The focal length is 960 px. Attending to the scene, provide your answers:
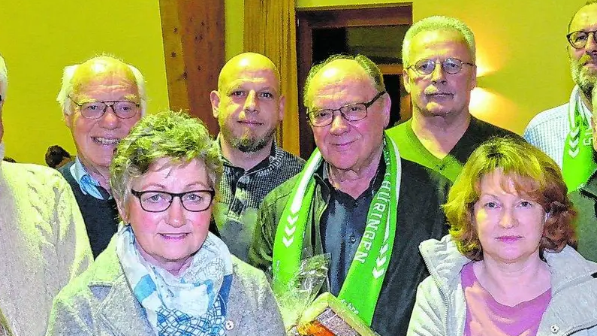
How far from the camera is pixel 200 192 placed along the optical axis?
221 centimetres

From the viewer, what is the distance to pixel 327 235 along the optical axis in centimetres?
294

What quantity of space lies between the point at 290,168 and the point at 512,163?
4.96 feet

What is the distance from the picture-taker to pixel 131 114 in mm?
3529

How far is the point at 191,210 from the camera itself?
220 cm

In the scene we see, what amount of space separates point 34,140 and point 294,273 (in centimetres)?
913

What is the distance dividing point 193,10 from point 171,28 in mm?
291

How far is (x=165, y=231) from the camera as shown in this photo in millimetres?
2178

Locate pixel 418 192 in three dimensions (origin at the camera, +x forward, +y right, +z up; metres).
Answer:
(2.94, 0.37, -0.07)

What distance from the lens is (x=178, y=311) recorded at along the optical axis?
2.17 meters

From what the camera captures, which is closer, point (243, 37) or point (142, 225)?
point (142, 225)

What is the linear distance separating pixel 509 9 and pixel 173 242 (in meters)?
6.84

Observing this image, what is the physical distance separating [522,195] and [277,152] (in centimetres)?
163

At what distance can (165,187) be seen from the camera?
218 cm

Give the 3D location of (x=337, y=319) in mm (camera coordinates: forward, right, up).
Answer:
(2579, 105, -409)

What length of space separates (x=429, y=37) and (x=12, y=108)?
8726mm

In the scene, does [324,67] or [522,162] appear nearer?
[522,162]

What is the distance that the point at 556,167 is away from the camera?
2483mm

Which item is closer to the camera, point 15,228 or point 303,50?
point 15,228

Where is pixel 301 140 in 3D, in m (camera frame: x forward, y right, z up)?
(9.83, 0.03, 0.27)

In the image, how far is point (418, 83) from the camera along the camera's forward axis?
3700mm

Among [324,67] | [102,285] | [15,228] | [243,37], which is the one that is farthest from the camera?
[243,37]

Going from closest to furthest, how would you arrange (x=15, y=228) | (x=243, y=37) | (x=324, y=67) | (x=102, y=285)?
(x=102, y=285), (x=15, y=228), (x=324, y=67), (x=243, y=37)
